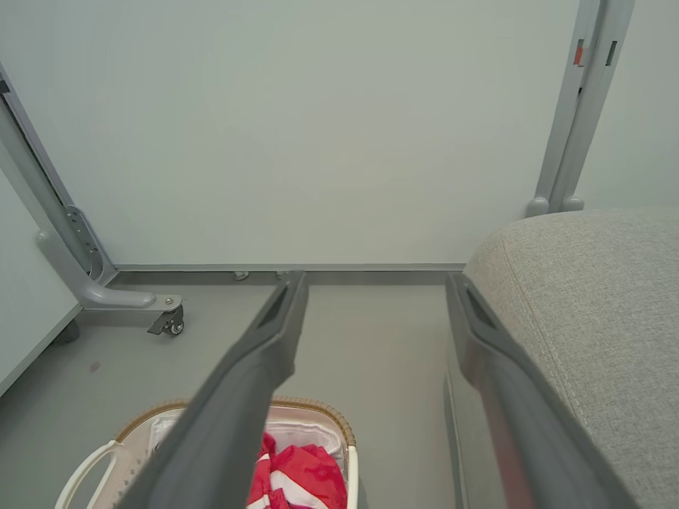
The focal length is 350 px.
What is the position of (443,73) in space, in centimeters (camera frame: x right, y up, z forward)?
(16.6, 28.8, 53.6)

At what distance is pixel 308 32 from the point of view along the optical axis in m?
0.53

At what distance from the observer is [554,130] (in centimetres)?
56.3

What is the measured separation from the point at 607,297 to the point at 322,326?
54.5 cm

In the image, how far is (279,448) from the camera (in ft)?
1.47

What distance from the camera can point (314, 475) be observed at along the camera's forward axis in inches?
15.06

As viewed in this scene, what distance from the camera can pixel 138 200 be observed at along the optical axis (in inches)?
29.06

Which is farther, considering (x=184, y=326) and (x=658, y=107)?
(x=184, y=326)

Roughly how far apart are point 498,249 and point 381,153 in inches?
12.57

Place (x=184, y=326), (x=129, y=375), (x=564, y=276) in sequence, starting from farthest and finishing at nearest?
(x=184, y=326) → (x=129, y=375) → (x=564, y=276)

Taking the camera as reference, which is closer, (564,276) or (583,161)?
(564,276)

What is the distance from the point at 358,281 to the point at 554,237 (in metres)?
0.53

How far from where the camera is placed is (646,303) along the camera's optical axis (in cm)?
24.4

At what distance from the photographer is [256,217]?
28.85 inches

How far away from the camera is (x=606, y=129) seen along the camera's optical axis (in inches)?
21.51

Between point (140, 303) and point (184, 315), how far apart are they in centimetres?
9.9

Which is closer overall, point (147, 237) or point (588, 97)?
point (588, 97)

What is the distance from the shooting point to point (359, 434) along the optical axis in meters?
0.54

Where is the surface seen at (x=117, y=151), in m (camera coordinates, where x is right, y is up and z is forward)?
(-0.422, 0.196, 0.678)

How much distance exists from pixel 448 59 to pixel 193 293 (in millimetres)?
737

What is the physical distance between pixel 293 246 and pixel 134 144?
0.35m

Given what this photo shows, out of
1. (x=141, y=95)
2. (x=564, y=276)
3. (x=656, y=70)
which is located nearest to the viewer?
(x=564, y=276)

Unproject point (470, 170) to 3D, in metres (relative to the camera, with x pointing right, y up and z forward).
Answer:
(0.241, 0.154, 0.620)
